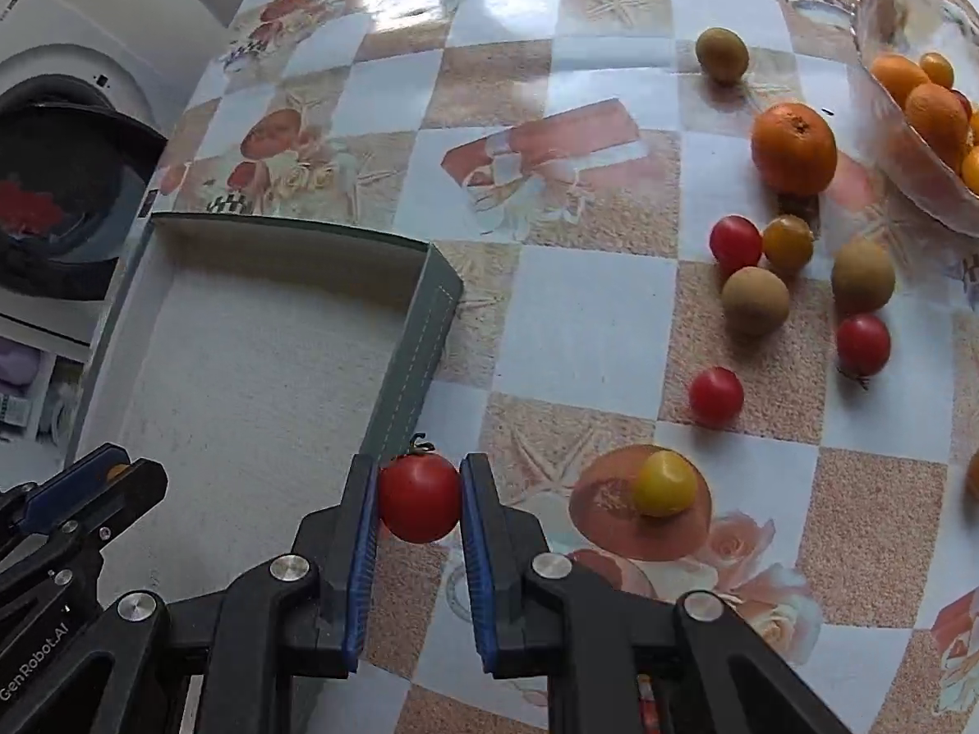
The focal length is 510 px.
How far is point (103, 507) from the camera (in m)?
0.15
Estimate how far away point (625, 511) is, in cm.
16.3
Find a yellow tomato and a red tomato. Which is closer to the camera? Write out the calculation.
Yellow tomato: pixel (665, 483), depth ≈ 14.5 cm
Red tomato: pixel (419, 495), depth ≈ 10.9 cm
Compare the depths: 10.9 < 14.5
Answer: red tomato
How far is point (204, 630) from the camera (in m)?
0.07
